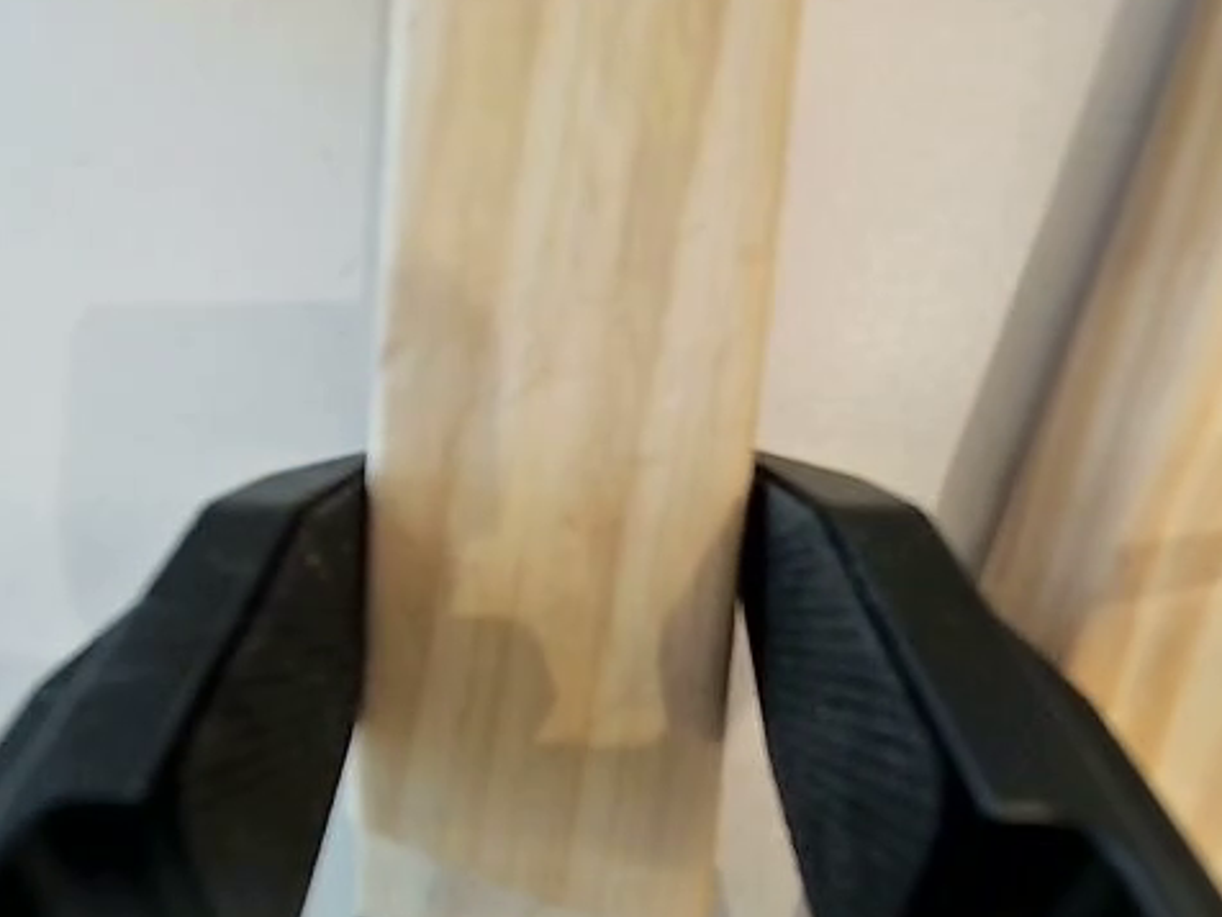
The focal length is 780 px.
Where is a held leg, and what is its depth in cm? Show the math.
Pixel: (586, 312)
Edges: (380, 367), (758, 404)
Span in pixels = sqrt((758 - 380)^2 + (404 - 367)^2) = 380 px
True span ≈ 3.9 cm
Distance from the camera = focal length * true span / span in pixels = 780 * 3.9 / 380 = 8.0 cm
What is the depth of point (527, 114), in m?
0.079
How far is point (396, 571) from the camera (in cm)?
8.4
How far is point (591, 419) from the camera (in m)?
0.081
